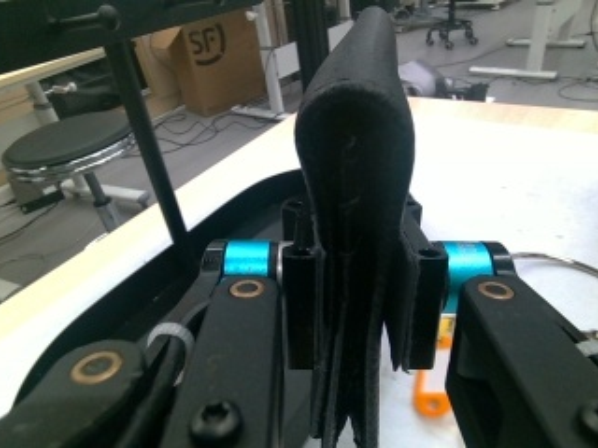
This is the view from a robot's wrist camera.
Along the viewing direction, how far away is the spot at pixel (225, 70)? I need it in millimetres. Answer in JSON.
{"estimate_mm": 2425}

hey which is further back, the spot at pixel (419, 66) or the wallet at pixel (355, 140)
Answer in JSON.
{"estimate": "spot at pixel (419, 66)"}

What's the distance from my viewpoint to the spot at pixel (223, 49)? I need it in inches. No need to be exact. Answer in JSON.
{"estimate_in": 93}

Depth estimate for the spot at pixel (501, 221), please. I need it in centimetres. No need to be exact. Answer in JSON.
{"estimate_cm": 31}

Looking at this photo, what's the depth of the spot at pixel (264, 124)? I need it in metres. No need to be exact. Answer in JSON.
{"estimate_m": 2.27}

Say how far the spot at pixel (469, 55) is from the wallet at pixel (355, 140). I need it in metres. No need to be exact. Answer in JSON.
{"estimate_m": 3.17}

